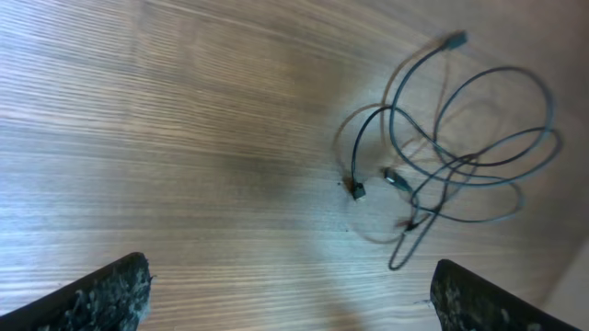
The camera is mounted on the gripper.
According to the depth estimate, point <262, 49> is 10 inches from the camera.
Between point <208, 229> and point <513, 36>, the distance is 16 inches.
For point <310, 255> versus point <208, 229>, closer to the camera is point <208, 229>.
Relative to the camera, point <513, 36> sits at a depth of 14 inches.
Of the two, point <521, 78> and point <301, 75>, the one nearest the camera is point <301, 75>.
